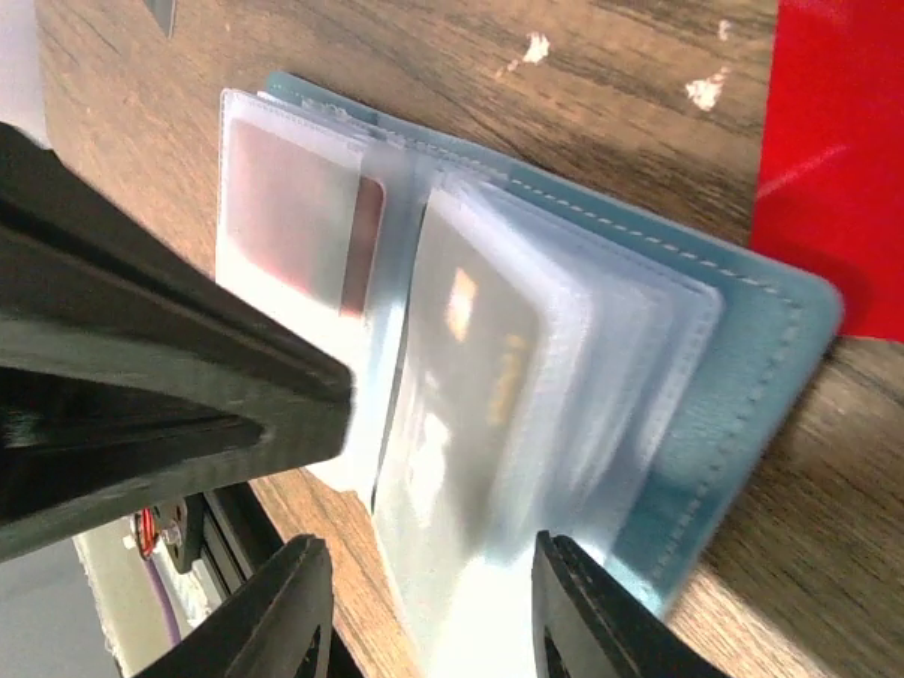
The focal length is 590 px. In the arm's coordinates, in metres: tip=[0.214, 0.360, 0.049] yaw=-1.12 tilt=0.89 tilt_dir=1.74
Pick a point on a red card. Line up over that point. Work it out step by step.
Red card: pixel (829, 210)
Where the gripper would land: (472, 550)
Gap right in the image ~ 0.040 m
Gap up in the image ~ 0.057 m
Image right, in the arm's axes = (cos(yaw), sin(yaw)) = (cos(-1.12), sin(-1.12)) = (0.436, -0.900)
Image up, in the arm's axes = (-sin(yaw), cos(yaw)) = (0.900, 0.436)
Move = gap right * image right + gap up * image up = 0.040 * (0.436, -0.900) + 0.057 * (0.900, 0.436) = (0.069, -0.011) m
Goal = tip + move = (0.214, 0.360) + (0.069, -0.011) = (0.283, 0.349) m
Length of the move = sqrt(0.069**2 + (-0.011)**2) = 0.070 m
Lined up before moving (within 0.02 m)? 0.070 >= 0.02, so no
